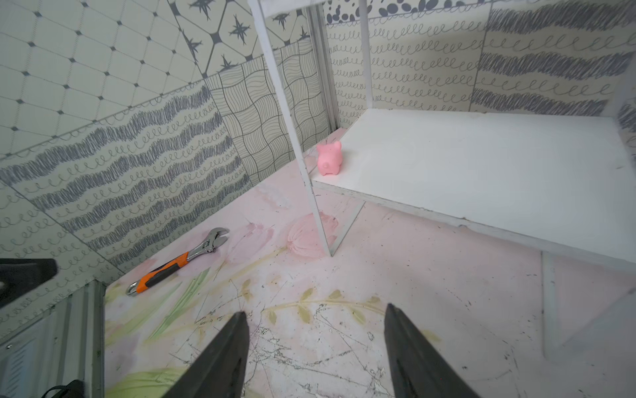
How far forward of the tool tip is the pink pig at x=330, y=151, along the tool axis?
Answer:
Roughly 204mm.
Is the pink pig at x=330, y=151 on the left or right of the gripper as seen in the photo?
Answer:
Right.
